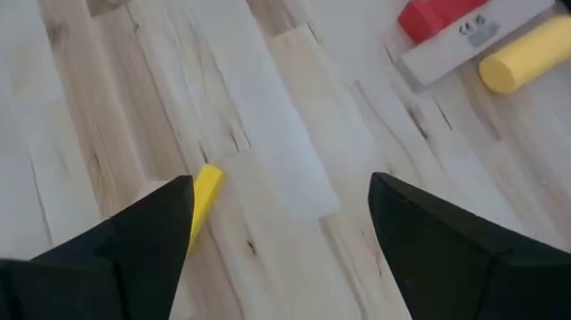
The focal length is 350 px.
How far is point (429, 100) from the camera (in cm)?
26.7
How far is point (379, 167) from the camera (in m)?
0.260
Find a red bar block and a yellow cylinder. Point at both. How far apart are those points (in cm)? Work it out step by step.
Red bar block: pixel (428, 15), depth: about 25.2 cm
Yellow cylinder: pixel (556, 39), depth: about 24.1 cm
Difference across the image: about 8.7 cm
Depth difference = 25.2 - 24.1 = 1.1 cm
Distance = sqrt(difference across the image^2 + depth difference^2) = sqrt(8.7^2 + 1.1^2) = 8.8 cm
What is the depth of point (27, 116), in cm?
29.5
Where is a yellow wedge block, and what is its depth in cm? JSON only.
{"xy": [210, 177], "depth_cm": 24.7}
